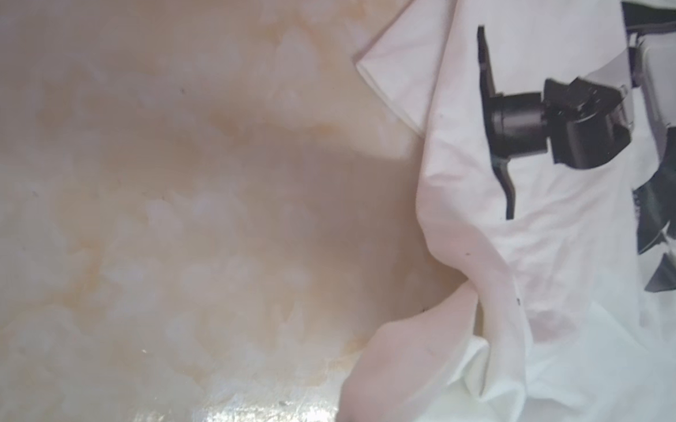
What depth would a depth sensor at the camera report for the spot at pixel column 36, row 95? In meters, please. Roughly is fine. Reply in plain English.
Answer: I'd say 0.21 meters.
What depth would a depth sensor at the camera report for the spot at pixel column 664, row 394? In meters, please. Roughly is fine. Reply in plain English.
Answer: I'd say 0.28 meters.
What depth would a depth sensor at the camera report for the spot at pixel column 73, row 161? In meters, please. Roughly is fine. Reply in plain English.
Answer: I'd say 0.22 meters.
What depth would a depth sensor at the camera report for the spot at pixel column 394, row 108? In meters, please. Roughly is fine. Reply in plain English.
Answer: I'd say 0.25 meters.
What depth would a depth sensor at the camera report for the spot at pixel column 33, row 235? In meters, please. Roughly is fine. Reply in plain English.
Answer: I'd say 0.21 meters.
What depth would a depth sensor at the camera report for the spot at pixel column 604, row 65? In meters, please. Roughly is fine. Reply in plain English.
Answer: I'd say 0.27 meters.
